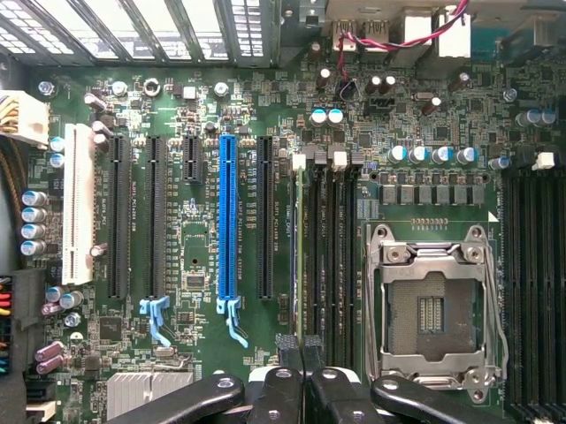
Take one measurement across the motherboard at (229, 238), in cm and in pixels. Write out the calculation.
Physical size ≈ 27.3 cm
Edge pixels: (25, 242), (503, 234)
Apparent size = √((503 − 25)² + (242 − 234)²) = 478 px
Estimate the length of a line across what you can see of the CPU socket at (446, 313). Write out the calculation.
Physical size ≈ 7.8 cm
Edge pixels: (364, 312), (498, 314)
Apparent size = √((498 − 364)² + (314 − 312)²) = 134 px
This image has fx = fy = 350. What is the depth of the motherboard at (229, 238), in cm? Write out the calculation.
Depth = focal length × physical size ÷ apparent size = 350 × 27.3 ÷ 478 = 20.0 cm
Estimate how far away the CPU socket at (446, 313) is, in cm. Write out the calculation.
Depth = focal length × physical size ÷ apparent size = 350 × 7.8 ÷ 134 = 20.4 cm
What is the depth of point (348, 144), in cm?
20.4
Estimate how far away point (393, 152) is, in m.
0.198
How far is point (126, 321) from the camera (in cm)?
19.7
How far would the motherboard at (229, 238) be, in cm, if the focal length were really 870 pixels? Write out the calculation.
Depth = focal length × physical size ÷ apparent size = 870 × 27.3 ÷ 478 = 49.7 cm
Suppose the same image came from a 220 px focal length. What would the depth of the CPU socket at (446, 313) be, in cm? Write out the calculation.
Depth = focal length × physical size ÷ apparent size = 220 × 7.8 ÷ 134 = 12.8 cm
